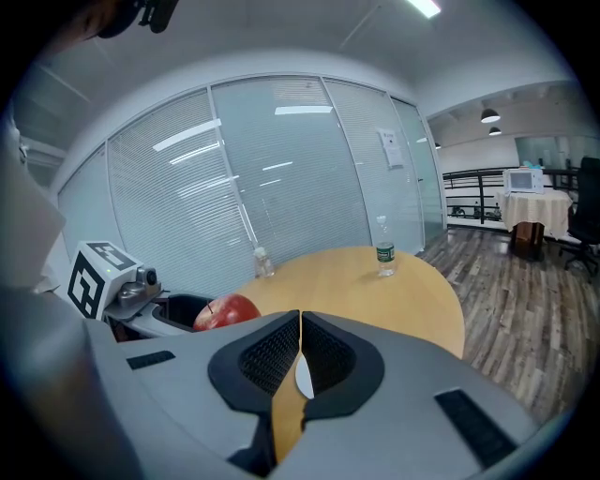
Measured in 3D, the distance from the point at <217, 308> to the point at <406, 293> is 49.0cm.
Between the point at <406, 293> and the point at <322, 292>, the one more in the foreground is the point at <406, 293>.
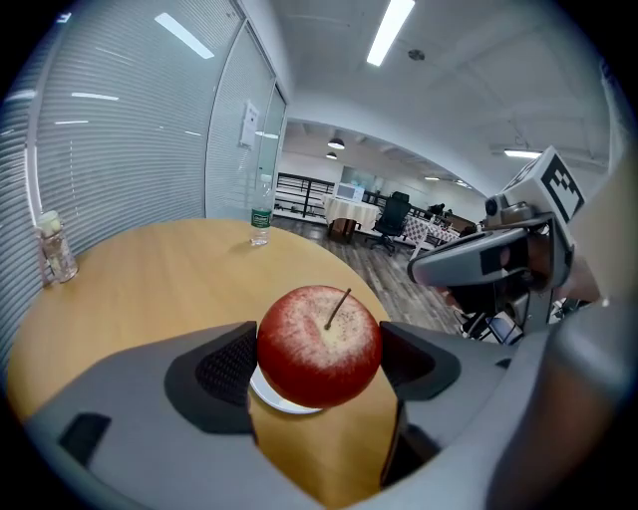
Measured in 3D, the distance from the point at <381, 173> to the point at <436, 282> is 508.2cm.
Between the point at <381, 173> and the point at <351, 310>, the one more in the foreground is the point at <351, 310>.
